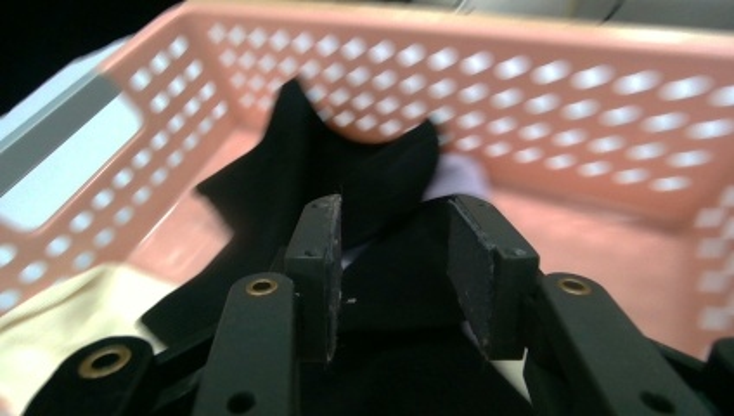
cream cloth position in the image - [70, 319]
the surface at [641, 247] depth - 17.2 cm
